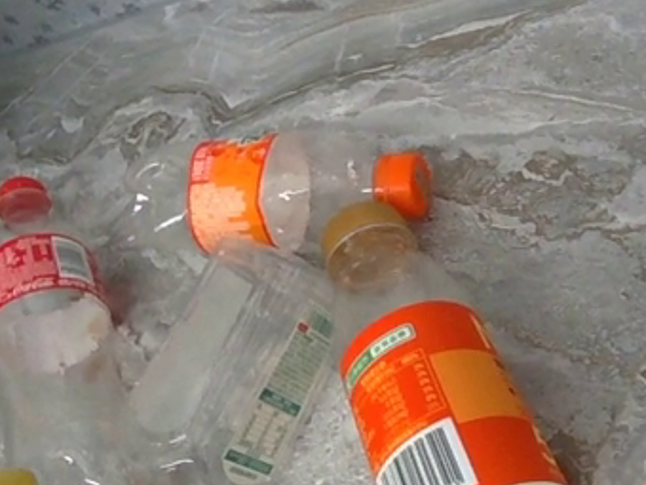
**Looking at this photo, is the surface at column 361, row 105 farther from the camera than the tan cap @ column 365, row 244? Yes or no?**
Yes

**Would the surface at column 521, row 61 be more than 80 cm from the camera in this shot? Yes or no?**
No

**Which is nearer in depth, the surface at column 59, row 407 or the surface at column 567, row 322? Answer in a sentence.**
Of the surface at column 567, row 322 and the surface at column 59, row 407, the one nearer the lens is the surface at column 567, row 322.

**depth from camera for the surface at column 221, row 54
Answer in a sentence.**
Judging by eye, the surface at column 221, row 54 is 51.3 cm from the camera.

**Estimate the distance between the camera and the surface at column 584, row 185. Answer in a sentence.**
The surface at column 584, row 185 has a depth from the camera of 31.3 cm.

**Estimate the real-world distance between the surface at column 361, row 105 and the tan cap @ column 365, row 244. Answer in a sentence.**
In the real scene, the surface at column 361, row 105 and the tan cap @ column 365, row 244 are separated by 12.5 cm, point to point.

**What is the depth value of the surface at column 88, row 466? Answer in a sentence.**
The surface at column 88, row 466 has a depth from the camera of 32.2 cm.

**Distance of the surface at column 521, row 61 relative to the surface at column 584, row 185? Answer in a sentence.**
In the real scene, the surface at column 584, row 185 and the surface at column 521, row 61 are separated by 8.7 cm, point to point.

